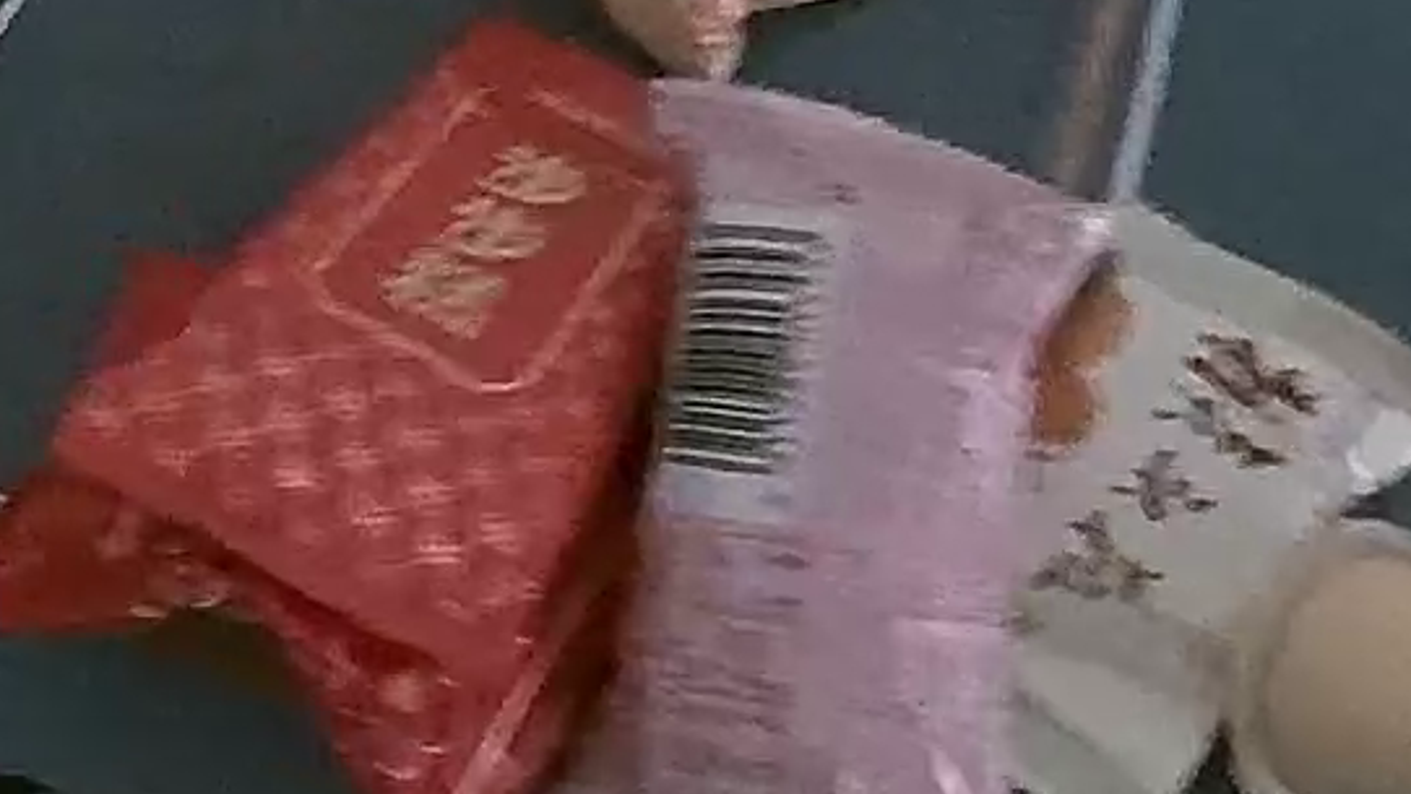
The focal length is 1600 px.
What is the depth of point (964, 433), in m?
0.191
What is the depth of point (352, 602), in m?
0.177
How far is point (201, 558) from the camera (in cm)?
18.2
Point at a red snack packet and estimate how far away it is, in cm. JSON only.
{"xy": [397, 399], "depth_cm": 18.9}
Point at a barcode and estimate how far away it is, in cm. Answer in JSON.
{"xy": [758, 272], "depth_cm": 19.8}
